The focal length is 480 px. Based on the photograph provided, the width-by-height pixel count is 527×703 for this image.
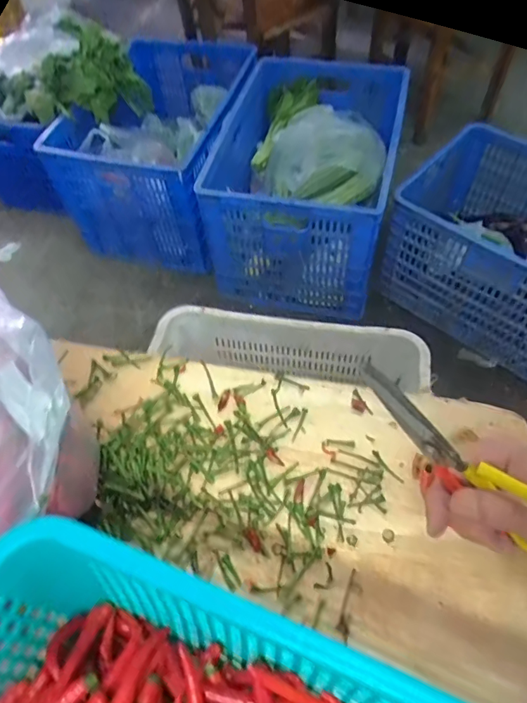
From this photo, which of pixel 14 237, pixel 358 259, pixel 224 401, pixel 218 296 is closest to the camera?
pixel 224 401

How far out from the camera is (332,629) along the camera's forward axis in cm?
35.2

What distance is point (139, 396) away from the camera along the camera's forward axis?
18.58 inches

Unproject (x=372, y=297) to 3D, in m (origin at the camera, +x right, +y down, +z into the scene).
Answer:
(0.331, -0.163, 1.458)

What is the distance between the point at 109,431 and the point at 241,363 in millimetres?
788

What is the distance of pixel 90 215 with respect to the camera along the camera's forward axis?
4.937ft

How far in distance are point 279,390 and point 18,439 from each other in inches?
9.13

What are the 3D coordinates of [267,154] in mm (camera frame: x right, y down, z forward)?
(14, -648, 1578)

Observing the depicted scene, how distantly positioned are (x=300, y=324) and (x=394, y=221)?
41.7 cm

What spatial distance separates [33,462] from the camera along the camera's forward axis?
31.8 centimetres

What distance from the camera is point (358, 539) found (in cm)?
38.6

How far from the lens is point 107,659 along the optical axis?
0.320 m

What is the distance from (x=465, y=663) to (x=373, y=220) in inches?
37.41

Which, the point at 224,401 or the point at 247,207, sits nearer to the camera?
the point at 224,401

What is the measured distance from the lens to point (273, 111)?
63.17 inches

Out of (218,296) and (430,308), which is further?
(218,296)

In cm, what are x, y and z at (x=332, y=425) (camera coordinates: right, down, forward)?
(6.3, 6.9, 44.1)

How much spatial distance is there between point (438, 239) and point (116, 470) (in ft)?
3.431

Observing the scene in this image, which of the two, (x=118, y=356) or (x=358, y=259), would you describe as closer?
(x=118, y=356)

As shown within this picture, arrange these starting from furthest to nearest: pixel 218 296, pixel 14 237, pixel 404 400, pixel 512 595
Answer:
pixel 14 237 > pixel 218 296 > pixel 512 595 > pixel 404 400

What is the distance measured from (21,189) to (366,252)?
137.7cm

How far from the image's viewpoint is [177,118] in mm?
1804

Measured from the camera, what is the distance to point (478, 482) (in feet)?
1.017
